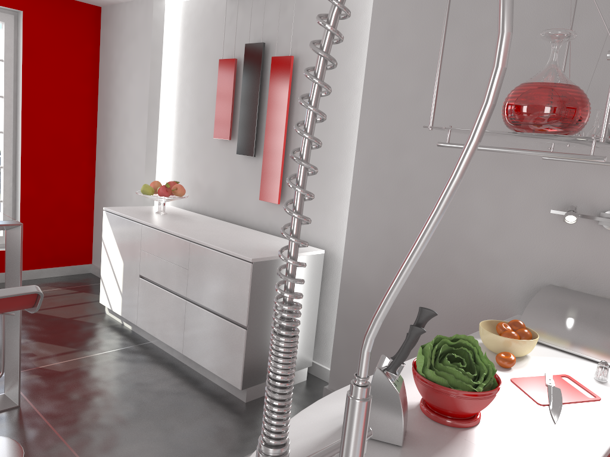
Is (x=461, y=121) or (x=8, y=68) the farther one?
(x=8, y=68)

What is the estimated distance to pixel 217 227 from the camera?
380 cm

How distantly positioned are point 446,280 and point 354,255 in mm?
591

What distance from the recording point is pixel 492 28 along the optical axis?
241cm

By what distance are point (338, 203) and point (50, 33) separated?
3.25 metres

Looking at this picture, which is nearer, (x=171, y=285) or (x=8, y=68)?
(x=171, y=285)

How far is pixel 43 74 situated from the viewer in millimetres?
4750

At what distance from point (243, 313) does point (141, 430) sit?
80 centimetres

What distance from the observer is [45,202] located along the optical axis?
196 inches

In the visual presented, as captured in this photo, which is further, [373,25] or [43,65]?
[43,65]

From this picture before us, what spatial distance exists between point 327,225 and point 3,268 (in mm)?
3228

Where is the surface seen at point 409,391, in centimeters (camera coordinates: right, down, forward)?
(30, 47, 151)

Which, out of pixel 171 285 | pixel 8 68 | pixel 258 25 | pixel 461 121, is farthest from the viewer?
pixel 8 68

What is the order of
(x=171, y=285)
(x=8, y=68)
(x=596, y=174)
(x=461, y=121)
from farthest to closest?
(x=8, y=68) > (x=171, y=285) > (x=461, y=121) > (x=596, y=174)

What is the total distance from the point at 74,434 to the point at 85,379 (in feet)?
1.97

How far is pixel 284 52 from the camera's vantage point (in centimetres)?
364

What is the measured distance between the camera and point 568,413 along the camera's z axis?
1479 mm

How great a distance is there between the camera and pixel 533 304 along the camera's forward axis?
6.94 feet

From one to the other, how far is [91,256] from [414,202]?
3.85 metres

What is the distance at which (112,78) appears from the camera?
194 inches

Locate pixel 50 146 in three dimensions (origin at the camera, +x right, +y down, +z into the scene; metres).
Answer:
(-2.37, -0.77, 4.91)

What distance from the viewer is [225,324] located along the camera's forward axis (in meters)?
3.13

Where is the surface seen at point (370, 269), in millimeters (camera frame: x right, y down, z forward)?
(369, 229, 2958)
